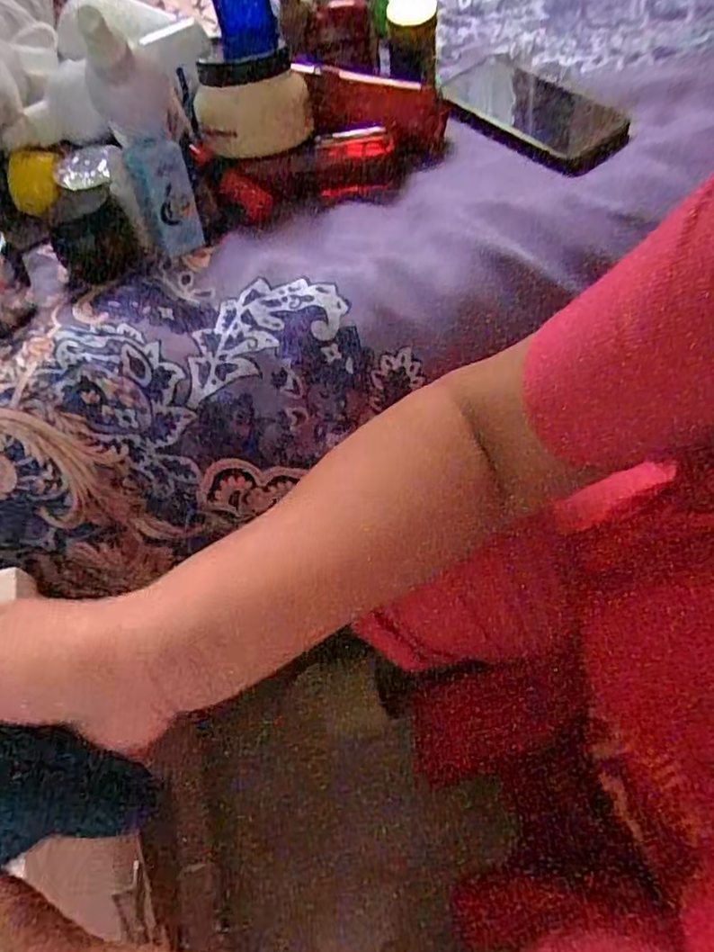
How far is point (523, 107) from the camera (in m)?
0.530
